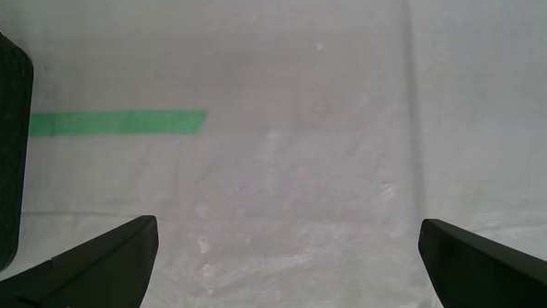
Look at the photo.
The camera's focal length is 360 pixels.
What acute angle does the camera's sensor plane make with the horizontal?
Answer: 10°
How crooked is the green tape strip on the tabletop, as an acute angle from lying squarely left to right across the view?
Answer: 1°
